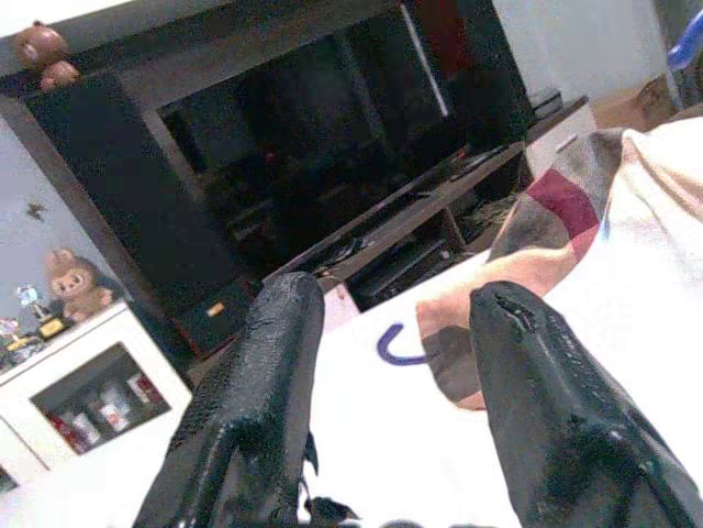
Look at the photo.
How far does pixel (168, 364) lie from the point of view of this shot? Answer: 117.1cm
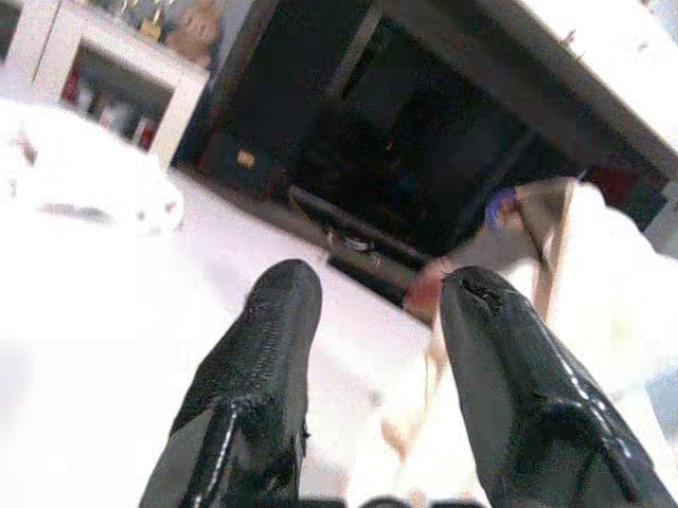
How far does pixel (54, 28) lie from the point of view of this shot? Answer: 97.8cm
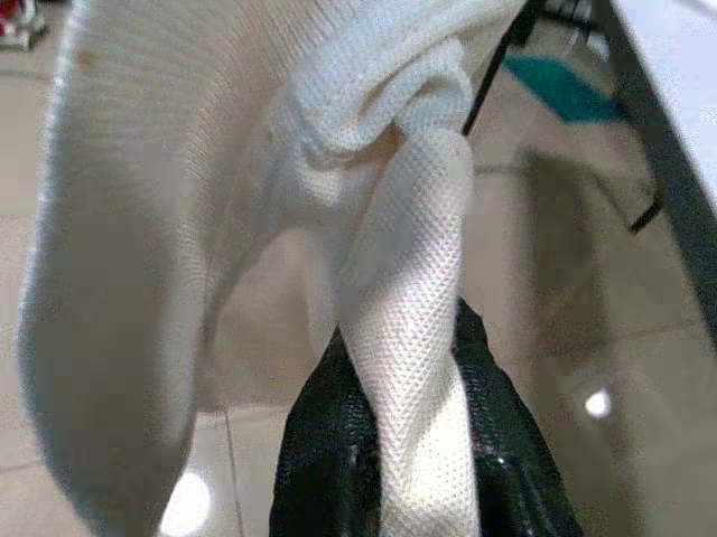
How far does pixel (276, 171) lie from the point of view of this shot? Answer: 8.0cm
